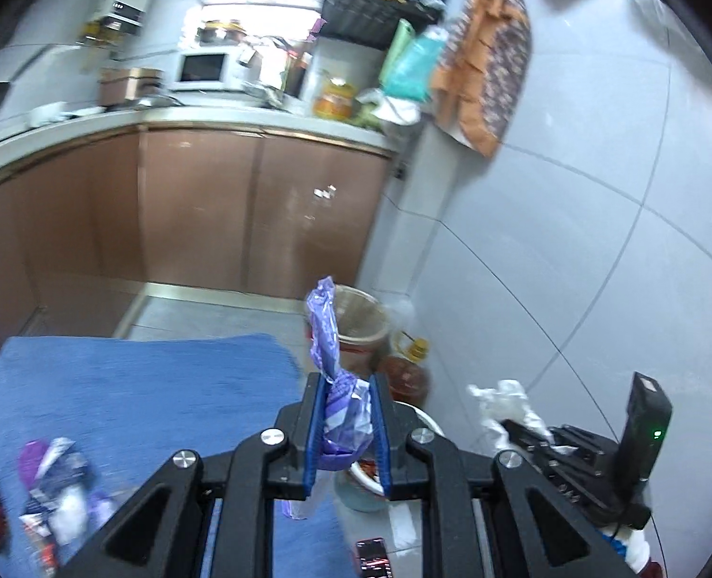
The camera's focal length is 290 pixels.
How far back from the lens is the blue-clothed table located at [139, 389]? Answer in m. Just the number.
0.302
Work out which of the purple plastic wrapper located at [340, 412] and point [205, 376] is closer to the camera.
purple plastic wrapper located at [340, 412]
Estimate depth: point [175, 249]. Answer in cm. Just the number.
97.2
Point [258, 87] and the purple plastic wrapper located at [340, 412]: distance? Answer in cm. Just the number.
144.7
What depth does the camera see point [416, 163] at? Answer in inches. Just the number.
30.9
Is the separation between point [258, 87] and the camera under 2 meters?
yes
